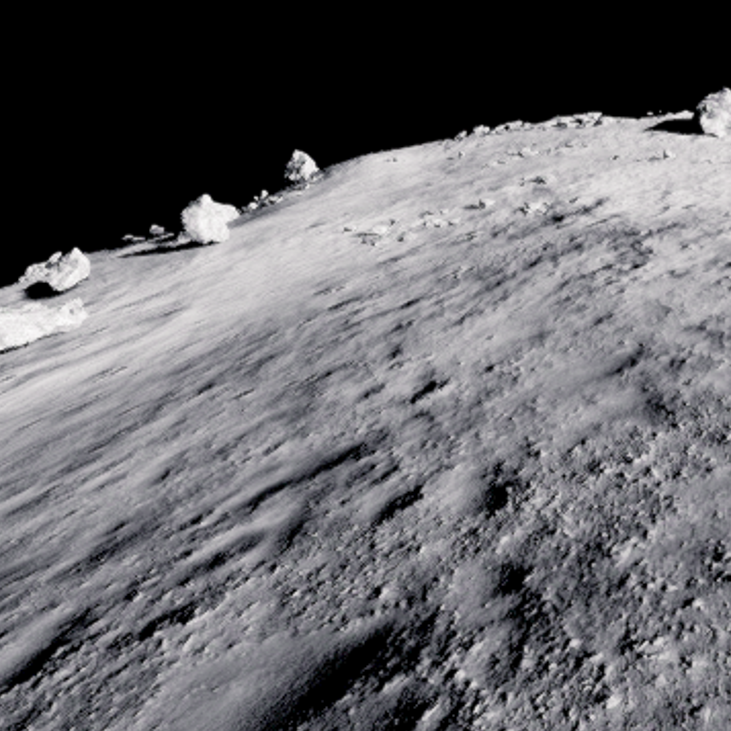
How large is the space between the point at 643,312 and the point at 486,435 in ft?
14.7

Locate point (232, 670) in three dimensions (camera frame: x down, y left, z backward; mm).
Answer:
(2105, 893, -5227)

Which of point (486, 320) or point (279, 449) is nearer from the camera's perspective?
point (279, 449)

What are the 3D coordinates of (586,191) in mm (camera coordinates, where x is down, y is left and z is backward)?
(-8609, -10959, -30449)

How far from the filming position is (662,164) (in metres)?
34.0

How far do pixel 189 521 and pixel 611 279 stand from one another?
9.25 meters

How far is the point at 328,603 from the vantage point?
18.6 feet

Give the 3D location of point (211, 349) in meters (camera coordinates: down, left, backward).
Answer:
(-0.56, 3.89, -17.89)

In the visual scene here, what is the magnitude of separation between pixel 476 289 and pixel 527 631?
11.9 m

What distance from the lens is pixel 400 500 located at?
698 cm

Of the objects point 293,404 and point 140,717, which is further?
point 293,404

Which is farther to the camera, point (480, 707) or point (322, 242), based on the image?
point (322, 242)

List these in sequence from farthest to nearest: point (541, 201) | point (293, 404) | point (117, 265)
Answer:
point (117, 265)
point (541, 201)
point (293, 404)

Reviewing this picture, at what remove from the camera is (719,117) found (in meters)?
39.9

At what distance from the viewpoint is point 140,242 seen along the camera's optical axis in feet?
201

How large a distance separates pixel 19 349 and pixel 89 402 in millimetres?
9763

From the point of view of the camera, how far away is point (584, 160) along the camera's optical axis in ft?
127

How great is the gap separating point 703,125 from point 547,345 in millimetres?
38846

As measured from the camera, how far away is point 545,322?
1159 cm

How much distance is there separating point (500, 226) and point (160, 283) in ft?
48.0

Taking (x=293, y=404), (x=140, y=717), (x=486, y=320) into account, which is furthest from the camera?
(x=486, y=320)

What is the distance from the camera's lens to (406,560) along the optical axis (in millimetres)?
5863

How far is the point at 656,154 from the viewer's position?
36.9m
